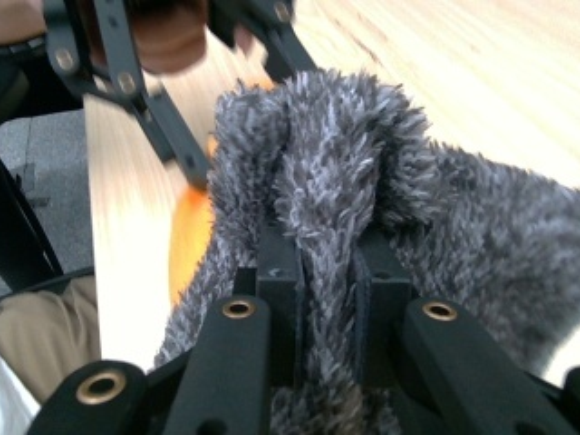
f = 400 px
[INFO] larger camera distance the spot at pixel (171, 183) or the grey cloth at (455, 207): the spot at pixel (171, 183)
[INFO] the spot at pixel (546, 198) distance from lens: 87 millimeters
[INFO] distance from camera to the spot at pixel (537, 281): 88 millimeters
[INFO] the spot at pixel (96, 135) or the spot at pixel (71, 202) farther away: the spot at pixel (71, 202)
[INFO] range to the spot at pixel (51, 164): 1369 millimeters
